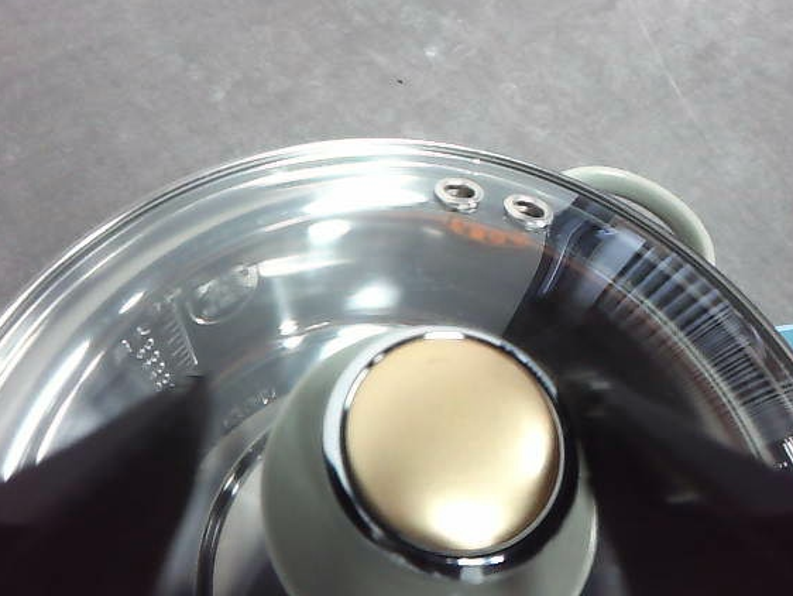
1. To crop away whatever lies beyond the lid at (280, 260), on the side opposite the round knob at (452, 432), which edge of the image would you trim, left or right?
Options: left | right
left
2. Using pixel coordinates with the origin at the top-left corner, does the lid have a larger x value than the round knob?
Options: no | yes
no
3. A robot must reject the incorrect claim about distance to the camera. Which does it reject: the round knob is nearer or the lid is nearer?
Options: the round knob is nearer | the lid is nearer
the lid is nearer
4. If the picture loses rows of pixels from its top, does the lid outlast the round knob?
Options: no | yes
no
